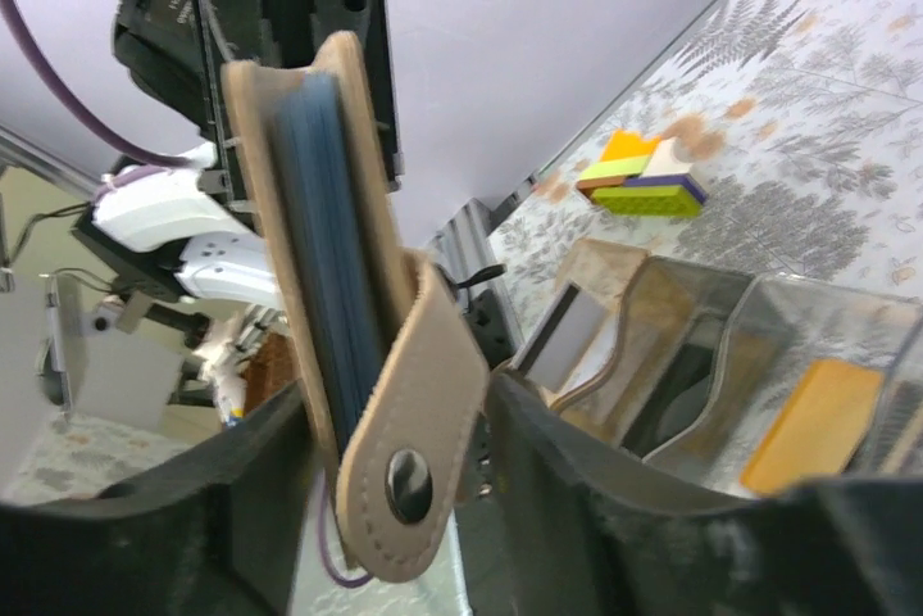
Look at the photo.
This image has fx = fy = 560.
| end effector lateral offset to the tan wallet (millimetres) | right: 5 |
